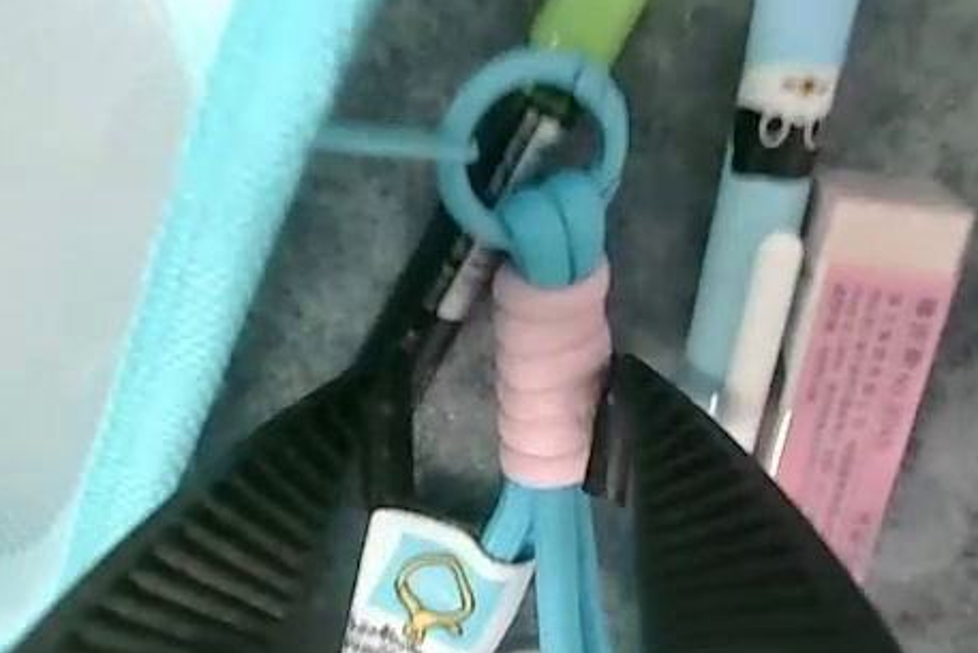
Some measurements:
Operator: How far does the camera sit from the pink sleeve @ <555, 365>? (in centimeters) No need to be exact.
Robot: The pink sleeve @ <555, 365> is at a depth of 12 cm.
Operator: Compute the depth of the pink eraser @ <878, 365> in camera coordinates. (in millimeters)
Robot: In camera coordinates, the pink eraser @ <878, 365> has a depth of 124 mm.
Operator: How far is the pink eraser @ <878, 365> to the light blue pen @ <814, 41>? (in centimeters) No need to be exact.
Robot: Taking depth into account, the pink eraser @ <878, 365> and the light blue pen @ <814, 41> are 4 cm apart.
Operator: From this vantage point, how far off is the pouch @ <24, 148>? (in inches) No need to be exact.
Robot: The depth of the pouch @ <24, 148> is 5 in.
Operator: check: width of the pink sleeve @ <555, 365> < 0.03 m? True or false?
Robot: true
